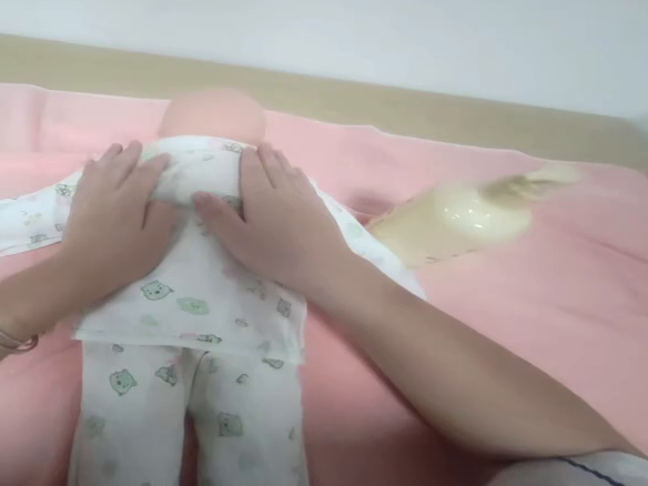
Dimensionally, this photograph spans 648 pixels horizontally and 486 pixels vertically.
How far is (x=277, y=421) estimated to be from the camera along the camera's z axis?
0.824 feet

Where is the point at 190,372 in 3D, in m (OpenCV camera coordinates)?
(-0.093, 0.127, 0.254)

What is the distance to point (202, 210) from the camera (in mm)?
248

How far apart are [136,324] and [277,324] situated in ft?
0.333

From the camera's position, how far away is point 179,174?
0.256 metres

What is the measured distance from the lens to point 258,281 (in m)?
0.266

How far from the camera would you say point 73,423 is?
216 millimetres

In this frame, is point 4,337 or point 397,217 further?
point 397,217

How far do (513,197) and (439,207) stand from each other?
0.043m

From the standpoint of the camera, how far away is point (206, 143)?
28.5 cm

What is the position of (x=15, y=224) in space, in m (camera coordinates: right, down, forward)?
(-0.244, -0.017, 0.225)

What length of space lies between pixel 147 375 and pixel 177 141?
237mm

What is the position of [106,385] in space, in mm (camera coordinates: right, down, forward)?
(-135, 127, 208)

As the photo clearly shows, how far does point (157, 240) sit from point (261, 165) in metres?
0.123

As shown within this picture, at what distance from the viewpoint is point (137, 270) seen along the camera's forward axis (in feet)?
0.708

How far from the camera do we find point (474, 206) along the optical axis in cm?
32.6

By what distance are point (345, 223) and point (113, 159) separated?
216 millimetres

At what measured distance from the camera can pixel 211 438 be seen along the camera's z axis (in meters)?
0.237

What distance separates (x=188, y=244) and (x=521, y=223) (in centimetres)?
24.1
